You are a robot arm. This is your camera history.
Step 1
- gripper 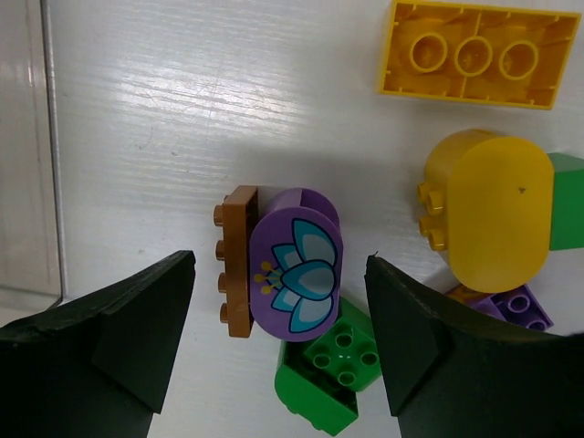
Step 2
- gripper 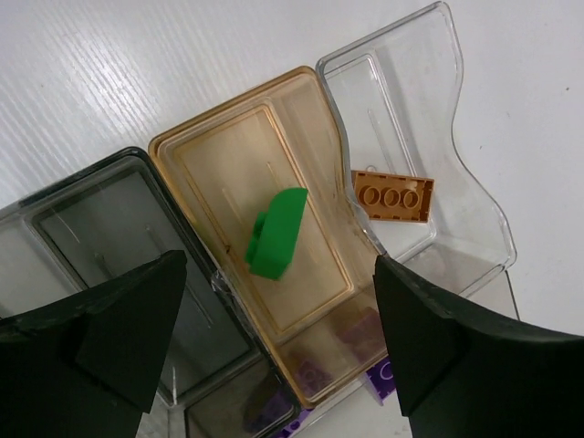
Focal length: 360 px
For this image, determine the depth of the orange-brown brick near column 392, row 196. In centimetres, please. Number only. 24.9
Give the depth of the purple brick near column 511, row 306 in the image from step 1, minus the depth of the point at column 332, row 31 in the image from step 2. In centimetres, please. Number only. -6.5
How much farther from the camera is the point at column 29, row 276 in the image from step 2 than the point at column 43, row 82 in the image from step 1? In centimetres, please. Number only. 3.1
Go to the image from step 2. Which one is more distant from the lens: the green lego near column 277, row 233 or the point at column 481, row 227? point at column 481, row 227
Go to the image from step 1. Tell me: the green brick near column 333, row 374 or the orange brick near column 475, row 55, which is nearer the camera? orange brick
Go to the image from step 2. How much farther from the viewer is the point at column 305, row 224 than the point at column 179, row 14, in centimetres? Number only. 4.7
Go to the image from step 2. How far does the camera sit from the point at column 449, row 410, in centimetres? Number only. 7.8
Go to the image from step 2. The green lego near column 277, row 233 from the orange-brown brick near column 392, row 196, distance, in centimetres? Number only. 9.6
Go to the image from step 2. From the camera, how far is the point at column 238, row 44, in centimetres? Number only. 20.7
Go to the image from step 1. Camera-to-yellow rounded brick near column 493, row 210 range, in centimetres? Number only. 13.5
